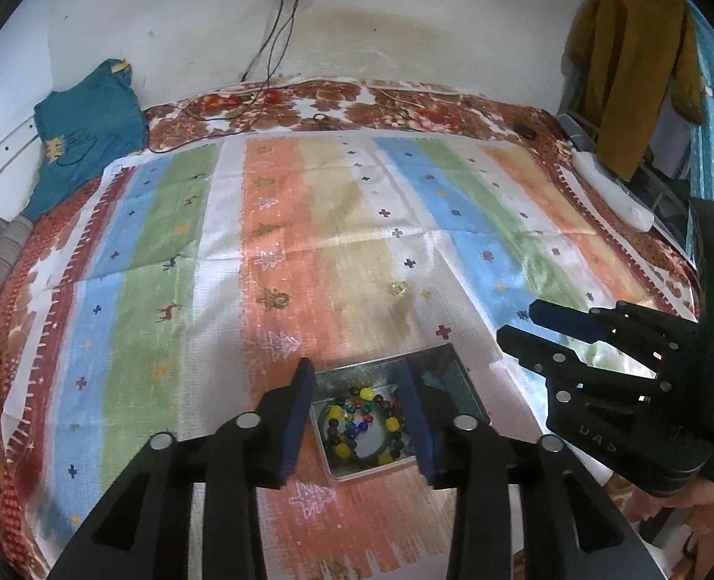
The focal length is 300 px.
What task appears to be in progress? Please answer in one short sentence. A gripper appears to be handling beaded jewellery in a metal container.
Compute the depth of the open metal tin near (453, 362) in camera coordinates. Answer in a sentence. Measured from the camera, the open metal tin near (453, 362) is 26.2 cm away.
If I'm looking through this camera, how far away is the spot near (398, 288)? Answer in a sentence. The camera is separated from the spot near (398, 288) by 38.2 cm.
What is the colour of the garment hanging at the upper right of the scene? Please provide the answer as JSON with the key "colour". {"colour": "brown"}
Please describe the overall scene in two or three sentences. A multicoloured striped cloth with small printed figures is spread over a floral-patterned fabric beside a pale wall. An open metal container holding beaded items rests on the cloth, with black gripper jaws in the foreground. A teal fabric item lies at the upper left, and a brown garment hangs at the upper right.
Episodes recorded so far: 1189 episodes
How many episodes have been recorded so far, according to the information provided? 1189 episodes
